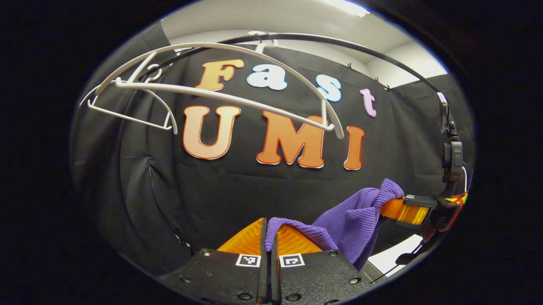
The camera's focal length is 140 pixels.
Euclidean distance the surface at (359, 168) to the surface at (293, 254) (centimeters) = 84.1
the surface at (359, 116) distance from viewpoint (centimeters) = 72.4
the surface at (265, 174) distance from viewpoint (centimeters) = 65.2
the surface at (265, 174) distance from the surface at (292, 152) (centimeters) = 18.3
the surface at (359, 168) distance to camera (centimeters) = 71.4
